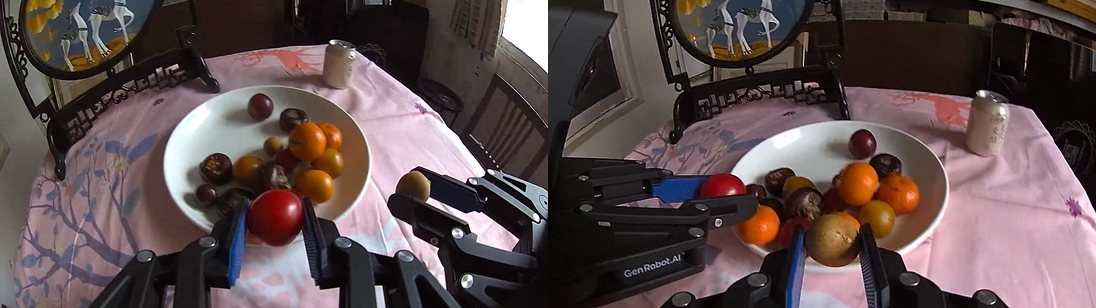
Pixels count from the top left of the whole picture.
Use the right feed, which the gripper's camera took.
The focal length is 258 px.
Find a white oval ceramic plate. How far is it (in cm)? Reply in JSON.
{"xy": [934, 203], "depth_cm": 24.8}
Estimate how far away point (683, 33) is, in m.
0.416
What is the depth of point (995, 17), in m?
0.863
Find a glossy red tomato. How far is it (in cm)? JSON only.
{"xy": [721, 185], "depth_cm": 15.4}
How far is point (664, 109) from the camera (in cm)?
119.9
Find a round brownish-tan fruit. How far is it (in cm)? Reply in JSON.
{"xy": [832, 239], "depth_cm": 10.9}
